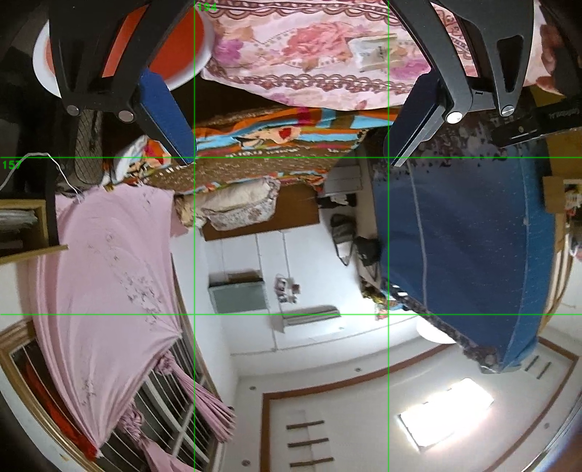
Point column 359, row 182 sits 2.3 meters from the camera.
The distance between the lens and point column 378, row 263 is 2.1 meters.
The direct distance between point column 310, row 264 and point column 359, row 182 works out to 1.2 meters.
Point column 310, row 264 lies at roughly 2.8 meters from the camera.
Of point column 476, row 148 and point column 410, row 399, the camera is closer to point column 476, row 148.
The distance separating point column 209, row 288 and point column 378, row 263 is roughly 2.0 meters.
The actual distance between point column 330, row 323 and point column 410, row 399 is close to 1.7 meters.
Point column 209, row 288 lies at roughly 2.6 meters from the camera.
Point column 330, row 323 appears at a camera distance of 2.8 meters.
